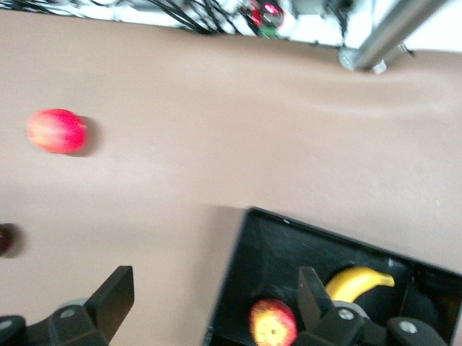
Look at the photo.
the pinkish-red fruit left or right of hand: left
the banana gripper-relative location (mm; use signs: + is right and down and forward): [207, 130, 261]
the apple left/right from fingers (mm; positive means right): 70
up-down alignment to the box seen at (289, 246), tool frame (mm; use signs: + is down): 85
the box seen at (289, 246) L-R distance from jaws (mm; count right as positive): 105
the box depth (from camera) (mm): 479
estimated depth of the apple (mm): 411
